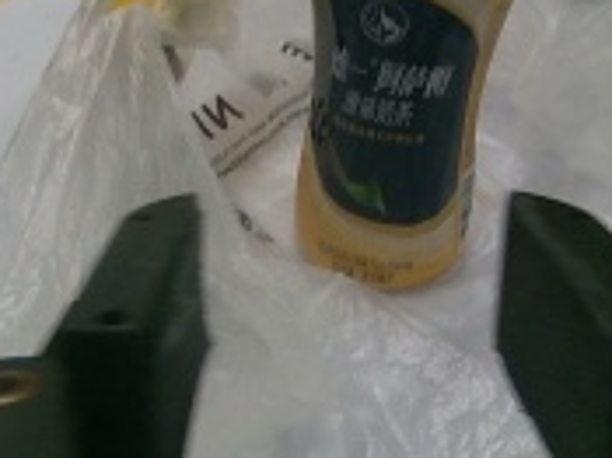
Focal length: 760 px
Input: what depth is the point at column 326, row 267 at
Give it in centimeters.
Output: Looks like 26.4 centimeters.
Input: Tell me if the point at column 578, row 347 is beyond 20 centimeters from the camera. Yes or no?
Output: No
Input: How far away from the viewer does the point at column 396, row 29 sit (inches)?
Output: Depth: 7.9 inches.
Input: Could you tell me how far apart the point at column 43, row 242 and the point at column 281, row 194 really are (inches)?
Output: It's about 3.6 inches.
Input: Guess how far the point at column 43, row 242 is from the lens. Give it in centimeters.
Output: Around 27.0 centimeters.
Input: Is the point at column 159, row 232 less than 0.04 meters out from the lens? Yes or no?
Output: No
